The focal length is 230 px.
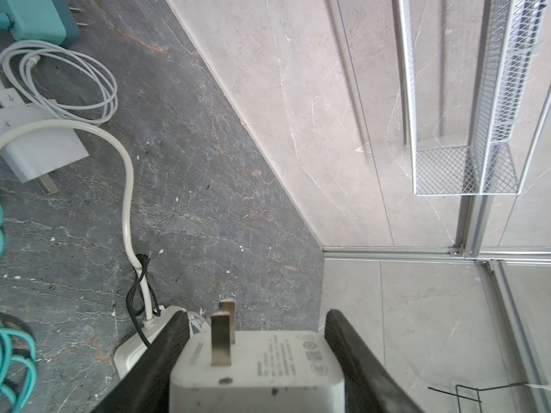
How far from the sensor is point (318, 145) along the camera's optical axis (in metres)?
0.52

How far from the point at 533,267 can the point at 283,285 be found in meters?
0.66

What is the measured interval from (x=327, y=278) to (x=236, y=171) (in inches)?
22.96

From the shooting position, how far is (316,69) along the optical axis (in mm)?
395

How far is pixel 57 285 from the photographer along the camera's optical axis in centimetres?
19.8

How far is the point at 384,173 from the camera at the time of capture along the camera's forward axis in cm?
55.1

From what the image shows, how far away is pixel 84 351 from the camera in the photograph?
21.3cm

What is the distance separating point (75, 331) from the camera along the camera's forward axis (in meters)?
0.21

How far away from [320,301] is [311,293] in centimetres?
8.9

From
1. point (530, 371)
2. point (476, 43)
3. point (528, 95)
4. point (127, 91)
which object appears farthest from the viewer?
point (530, 371)

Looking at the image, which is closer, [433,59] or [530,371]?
[433,59]

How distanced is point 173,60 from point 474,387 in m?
0.90

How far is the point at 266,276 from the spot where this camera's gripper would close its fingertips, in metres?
0.42

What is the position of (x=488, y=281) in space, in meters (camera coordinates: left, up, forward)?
(-0.582, -0.191, 0.688)

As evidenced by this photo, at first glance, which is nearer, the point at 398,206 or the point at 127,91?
the point at 127,91

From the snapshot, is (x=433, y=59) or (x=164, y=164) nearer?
(x=164, y=164)

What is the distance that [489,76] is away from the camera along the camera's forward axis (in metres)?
0.32

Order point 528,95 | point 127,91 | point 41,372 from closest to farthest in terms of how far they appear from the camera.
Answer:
point 41,372
point 127,91
point 528,95

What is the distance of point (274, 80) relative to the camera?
1.387 ft

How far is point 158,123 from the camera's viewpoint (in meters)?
0.30

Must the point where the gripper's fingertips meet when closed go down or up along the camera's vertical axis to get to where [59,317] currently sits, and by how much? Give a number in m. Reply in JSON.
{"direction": "down", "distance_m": 0.047}

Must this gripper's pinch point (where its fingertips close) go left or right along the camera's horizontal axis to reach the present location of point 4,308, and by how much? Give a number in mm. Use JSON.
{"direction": "left", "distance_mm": 206}

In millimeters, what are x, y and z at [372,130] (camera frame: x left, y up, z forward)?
(-191, 141, 470)

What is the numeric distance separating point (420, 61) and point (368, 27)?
0.10 meters

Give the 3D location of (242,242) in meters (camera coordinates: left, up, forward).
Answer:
(0.064, -0.064, 0.442)

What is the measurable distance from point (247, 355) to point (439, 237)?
0.79 meters

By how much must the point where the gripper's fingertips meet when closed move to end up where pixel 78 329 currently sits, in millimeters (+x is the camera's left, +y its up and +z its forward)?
(180, -62, 113)
